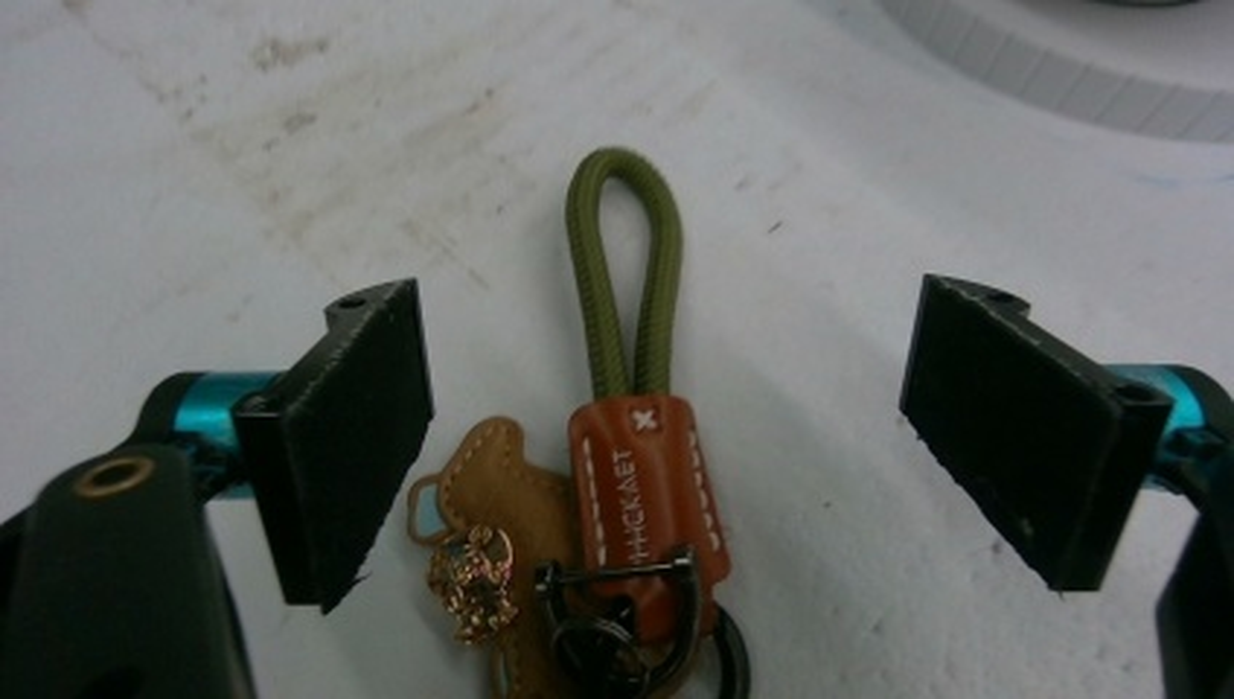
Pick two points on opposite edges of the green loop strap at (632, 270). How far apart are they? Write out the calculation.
Real span ≈ 2.2 cm
Opposite edges: (577, 276), (678, 266)
Span in the image = √((678 - 577)² + (276 - 266)²) = 101 px
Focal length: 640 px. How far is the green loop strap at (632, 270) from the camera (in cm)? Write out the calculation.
Depth = focal length × real span / span in the image = 640 × 2.2 / 101 = 13.9 cm
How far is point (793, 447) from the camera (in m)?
0.12
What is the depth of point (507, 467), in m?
0.11
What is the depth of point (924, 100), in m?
0.17
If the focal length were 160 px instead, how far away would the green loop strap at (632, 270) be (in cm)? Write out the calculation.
Depth = focal length × real span / span in the image = 160 × 2.2 / 101 = 3.5 cm
